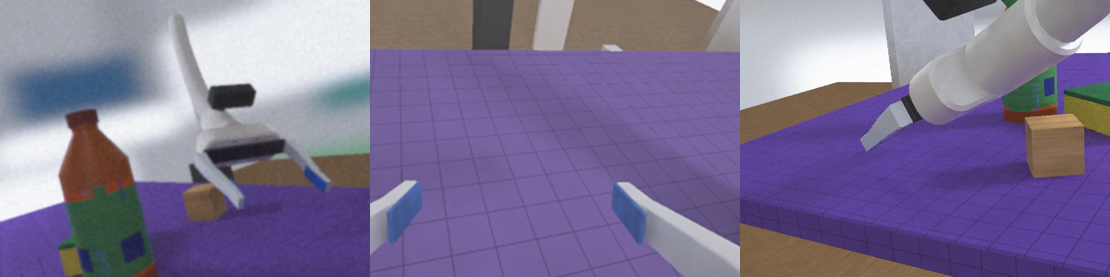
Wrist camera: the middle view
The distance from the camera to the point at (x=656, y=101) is 34.8 cm.
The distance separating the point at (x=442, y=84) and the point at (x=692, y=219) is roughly 24.8 cm.
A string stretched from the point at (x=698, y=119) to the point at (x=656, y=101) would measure 4.6 cm.
